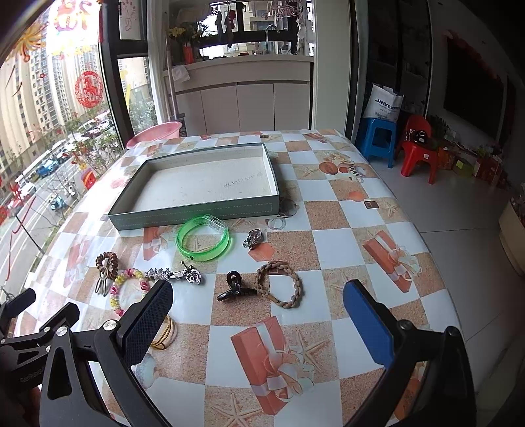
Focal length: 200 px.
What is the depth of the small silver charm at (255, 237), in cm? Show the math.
True size ≈ 3.3 cm
Edges: (243, 246), (262, 232)
Apparent size = √((262 - 243)² + (246 - 232)²) = 24 px
Distance = focal length · true size / apparent size = 200 · 3.3 / 24 = 27.5 cm
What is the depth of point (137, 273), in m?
0.228
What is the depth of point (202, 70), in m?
1.166
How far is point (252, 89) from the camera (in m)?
1.303
